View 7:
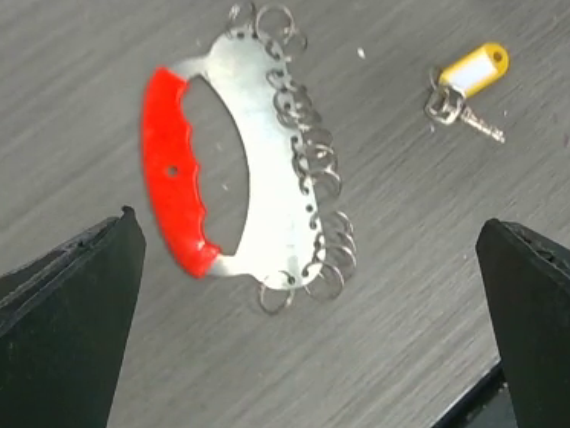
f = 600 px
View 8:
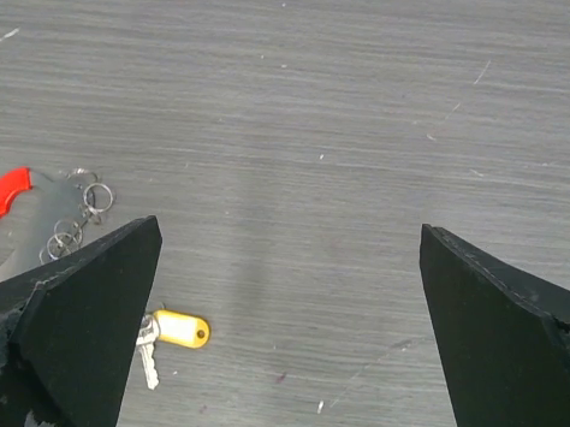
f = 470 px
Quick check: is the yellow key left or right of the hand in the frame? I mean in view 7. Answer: right
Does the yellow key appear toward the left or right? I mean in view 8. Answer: left
